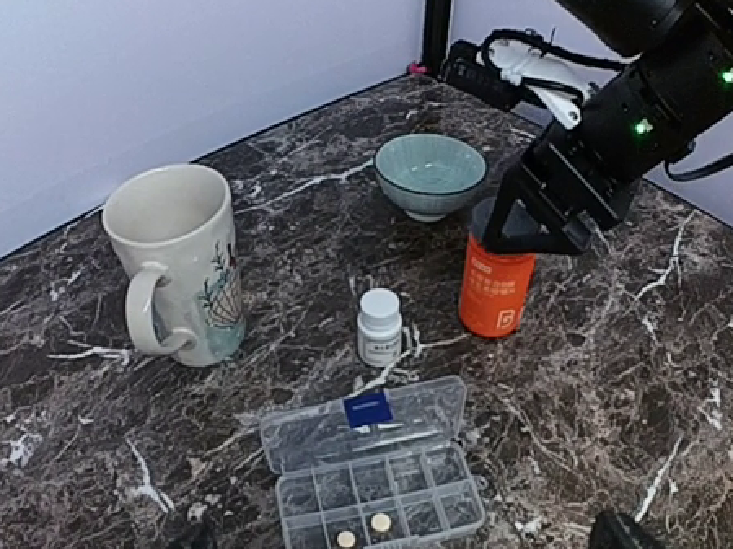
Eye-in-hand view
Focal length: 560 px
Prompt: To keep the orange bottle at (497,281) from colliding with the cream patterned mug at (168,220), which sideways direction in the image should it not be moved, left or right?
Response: left

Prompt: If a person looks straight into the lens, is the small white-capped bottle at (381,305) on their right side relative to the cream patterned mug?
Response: no

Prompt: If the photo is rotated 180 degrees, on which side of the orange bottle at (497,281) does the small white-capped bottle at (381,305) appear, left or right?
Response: right

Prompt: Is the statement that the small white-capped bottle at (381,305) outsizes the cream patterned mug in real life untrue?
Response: yes

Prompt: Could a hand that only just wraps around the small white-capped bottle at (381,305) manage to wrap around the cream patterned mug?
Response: no

